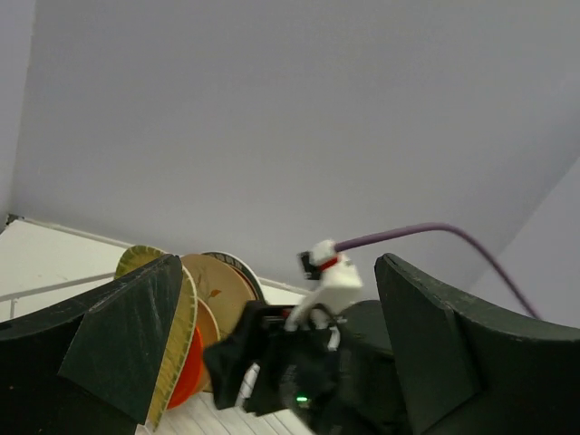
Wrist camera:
Query: Is the camera closer to the surface at <104, 77> than to the surface at <108, 227>? (Y/N)
Result: Y
Query: Along the viewing direction, how far away is the surface at <314, 263>? I need it in mm.
Result: 294 millimetres
Query: Depth to the surface at <97, 296>, please. I need it in mm.
Result: 96 millimetres
Query: Tell me the distance from the viewpoint to the surface at <128, 23>. I need it in mm.
Result: 582 millimetres
Query: For this image, determine the depth of the surface at <293, 314>. I need it in mm.
Result: 285 millimetres
Query: Give me the range from the camera to the surface at <189, 95>. I need it in mm.
Result: 657 millimetres
